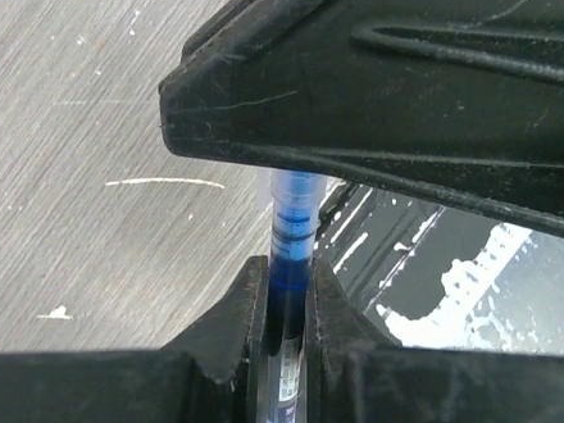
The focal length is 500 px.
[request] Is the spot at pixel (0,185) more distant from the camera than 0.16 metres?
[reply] Yes
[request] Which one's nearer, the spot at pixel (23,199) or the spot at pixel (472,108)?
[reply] spot at pixel (472,108)
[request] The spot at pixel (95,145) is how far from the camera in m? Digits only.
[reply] 0.338
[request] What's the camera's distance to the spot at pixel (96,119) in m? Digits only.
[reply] 0.336
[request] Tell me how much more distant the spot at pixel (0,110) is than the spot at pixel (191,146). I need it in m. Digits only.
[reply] 0.238
